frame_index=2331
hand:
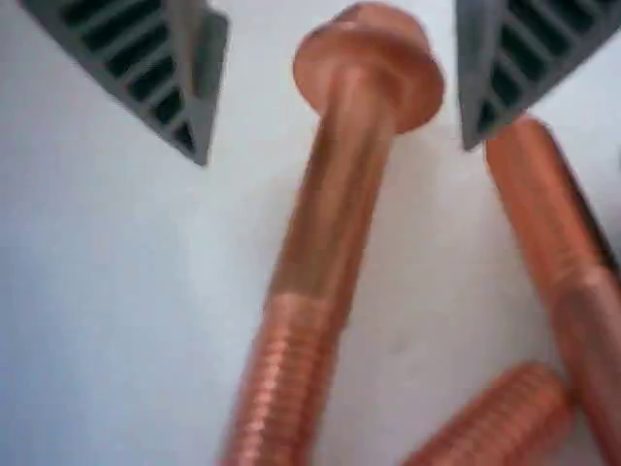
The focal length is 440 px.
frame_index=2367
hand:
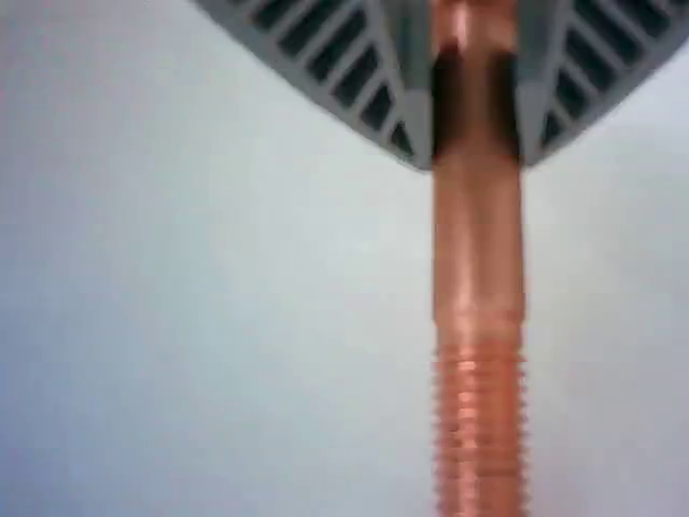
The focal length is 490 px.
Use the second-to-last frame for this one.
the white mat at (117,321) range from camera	16.2 cm
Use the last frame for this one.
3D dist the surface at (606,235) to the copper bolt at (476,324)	8.4 cm
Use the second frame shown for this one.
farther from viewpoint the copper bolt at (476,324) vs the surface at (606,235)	the surface at (606,235)
